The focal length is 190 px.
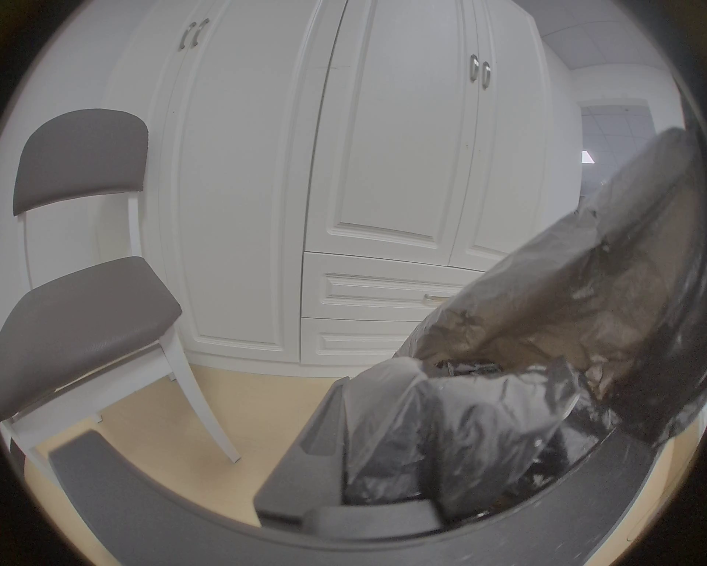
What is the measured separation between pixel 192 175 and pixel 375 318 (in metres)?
0.608

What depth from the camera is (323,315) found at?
52.1 centimetres

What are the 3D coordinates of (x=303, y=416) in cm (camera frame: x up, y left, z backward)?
(-39.1, 14.5, -48.6)

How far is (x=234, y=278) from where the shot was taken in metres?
0.442

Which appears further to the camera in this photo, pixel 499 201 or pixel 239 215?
pixel 499 201

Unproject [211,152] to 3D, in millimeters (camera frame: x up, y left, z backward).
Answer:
(297, 319, -314)

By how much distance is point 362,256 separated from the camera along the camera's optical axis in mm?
470

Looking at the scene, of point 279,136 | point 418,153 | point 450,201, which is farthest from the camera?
point 450,201

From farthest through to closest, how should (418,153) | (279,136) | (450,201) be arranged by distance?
(450,201) → (418,153) → (279,136)

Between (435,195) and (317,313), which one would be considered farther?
(317,313)

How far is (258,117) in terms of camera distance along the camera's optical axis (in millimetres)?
304

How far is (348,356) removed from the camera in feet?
1.964

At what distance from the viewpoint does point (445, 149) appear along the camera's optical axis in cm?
38.6

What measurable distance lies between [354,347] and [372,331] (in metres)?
0.079

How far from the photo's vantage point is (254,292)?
1.524 ft

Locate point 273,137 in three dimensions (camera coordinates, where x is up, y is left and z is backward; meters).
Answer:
(0.315, 0.171, -0.330)

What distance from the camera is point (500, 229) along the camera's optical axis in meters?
0.494

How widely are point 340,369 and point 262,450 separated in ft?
1.146

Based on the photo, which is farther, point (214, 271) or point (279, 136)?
point (214, 271)

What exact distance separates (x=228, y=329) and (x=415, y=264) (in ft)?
1.865

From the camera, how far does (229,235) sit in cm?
39.9

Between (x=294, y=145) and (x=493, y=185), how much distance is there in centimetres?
54.1

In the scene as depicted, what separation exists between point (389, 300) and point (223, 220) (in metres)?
0.476
